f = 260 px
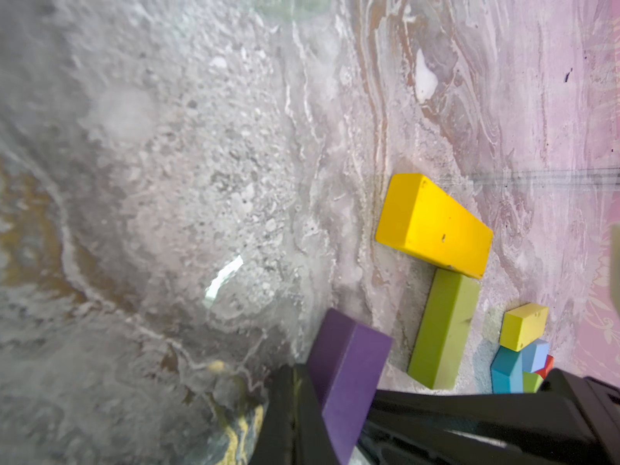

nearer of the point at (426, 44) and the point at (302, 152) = The point at (302, 152)
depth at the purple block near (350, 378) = 3.9 in
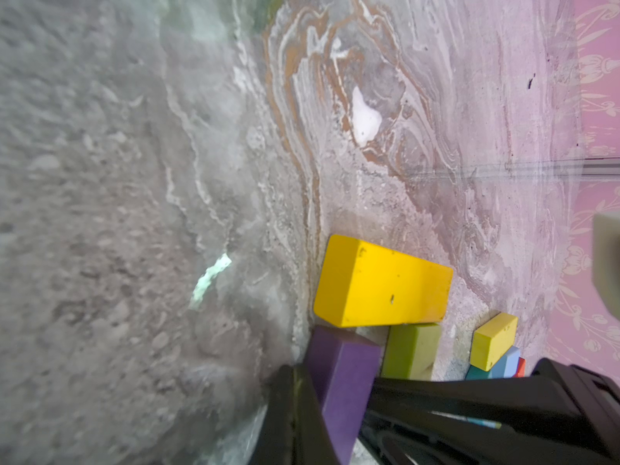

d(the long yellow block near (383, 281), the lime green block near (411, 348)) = 2.0 in
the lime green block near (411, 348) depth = 5.3 in
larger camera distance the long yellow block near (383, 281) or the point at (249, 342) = The long yellow block near (383, 281)
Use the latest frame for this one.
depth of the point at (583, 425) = 3.8 in
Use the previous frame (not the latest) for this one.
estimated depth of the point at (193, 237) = 2.8 in
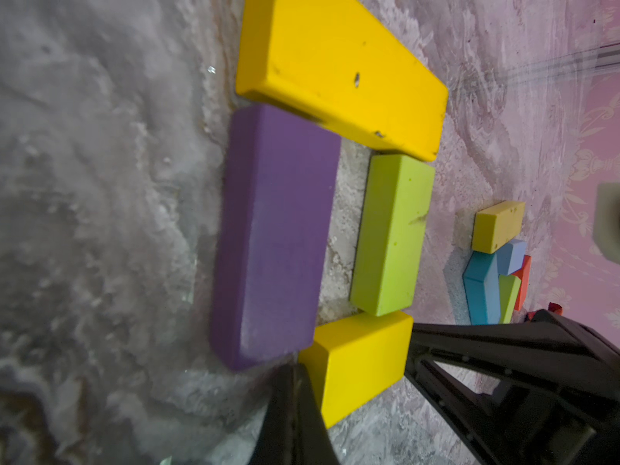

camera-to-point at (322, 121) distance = 3.1 in
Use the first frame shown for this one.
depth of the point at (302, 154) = 3.5 in
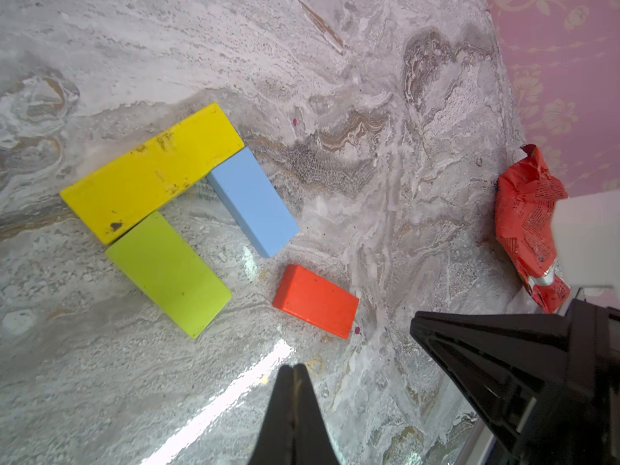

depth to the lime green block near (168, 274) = 5.1 in
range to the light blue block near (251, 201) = 6.2 in
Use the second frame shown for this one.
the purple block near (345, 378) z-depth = 3.8 in
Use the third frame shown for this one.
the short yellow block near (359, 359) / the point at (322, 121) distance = 3.2 in
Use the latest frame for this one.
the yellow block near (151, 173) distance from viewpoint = 5.0 in
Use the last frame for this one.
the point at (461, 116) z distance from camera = 12.6 in
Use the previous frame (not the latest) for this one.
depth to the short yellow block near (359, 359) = 4.0 in
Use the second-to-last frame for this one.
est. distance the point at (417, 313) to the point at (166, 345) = 5.9 in
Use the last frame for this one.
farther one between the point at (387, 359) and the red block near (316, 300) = The point at (387, 359)
